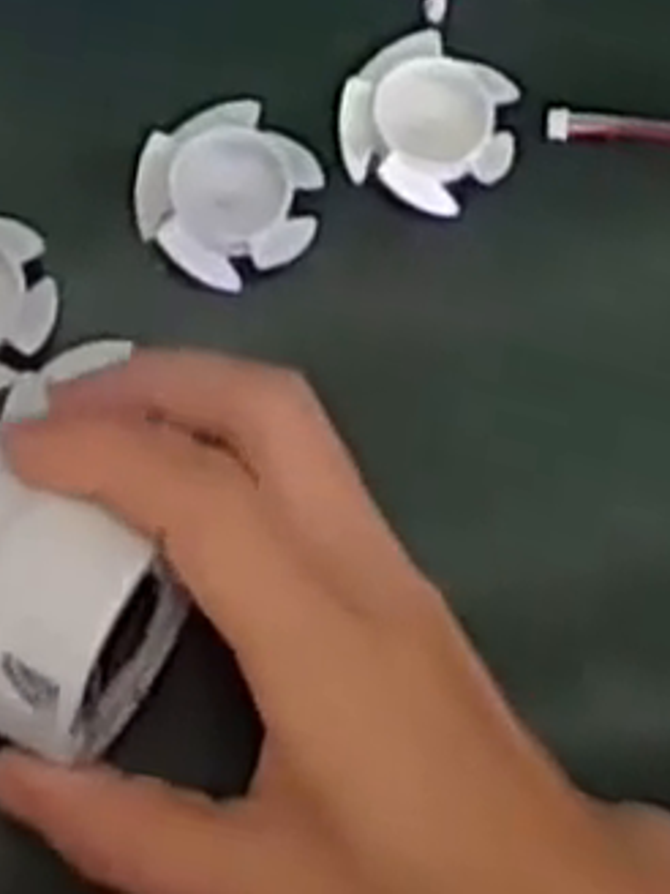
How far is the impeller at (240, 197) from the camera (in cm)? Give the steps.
Opposite edges: (236, 99), (235, 293)
True size ≈ 4.5 cm
Size in the image = sqrt((236 - 235)^2 + (293 - 99)^2) = 194 px
Focal length ≈ 1950 px
Depth = focal length * true size / size in the image = 1950 * 4.5 / 194 = 45.2 cm
